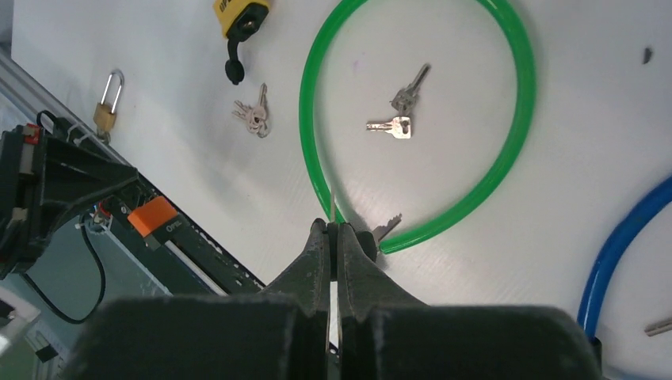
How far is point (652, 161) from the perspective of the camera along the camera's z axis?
0.711ft

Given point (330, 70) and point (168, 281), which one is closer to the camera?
point (330, 70)

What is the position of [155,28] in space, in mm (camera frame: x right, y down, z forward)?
(-207, -183, 383)

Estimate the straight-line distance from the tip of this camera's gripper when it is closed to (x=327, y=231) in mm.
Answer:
20

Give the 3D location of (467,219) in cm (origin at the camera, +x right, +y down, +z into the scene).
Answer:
(10.4, 2.4, 27.5)

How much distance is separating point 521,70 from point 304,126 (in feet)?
0.574

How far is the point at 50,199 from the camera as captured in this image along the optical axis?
0.261 metres

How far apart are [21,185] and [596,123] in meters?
0.402

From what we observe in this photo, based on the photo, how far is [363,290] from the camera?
3.06 inches

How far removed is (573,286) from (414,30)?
228 millimetres

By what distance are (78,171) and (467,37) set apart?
336mm

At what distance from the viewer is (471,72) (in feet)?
0.827

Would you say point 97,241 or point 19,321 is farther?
point 97,241

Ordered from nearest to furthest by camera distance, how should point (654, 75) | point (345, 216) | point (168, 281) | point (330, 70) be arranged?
point (654, 75) → point (330, 70) → point (345, 216) → point (168, 281)

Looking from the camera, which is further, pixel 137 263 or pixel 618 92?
pixel 137 263

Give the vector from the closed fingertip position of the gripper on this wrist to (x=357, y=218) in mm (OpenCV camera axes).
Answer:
(19, 9, 171)

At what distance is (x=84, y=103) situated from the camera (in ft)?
1.551

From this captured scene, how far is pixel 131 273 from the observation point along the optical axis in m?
0.501

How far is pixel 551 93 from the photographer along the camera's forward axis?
23.3 centimetres

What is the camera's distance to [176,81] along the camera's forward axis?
0.386 meters

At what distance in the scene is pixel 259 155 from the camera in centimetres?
35.5

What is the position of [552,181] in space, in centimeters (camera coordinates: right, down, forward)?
(15.4, -0.6, 24.4)

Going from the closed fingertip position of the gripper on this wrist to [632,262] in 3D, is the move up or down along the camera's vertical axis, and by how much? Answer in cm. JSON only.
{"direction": "down", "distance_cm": 3.3}

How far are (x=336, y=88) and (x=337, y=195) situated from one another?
9.8 cm

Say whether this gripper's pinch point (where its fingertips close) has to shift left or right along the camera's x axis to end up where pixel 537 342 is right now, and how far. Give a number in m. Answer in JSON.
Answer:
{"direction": "right", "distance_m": 0.020}

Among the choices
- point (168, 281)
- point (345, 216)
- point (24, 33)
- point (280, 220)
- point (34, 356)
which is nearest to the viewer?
point (345, 216)

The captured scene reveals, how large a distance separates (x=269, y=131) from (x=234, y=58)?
75mm
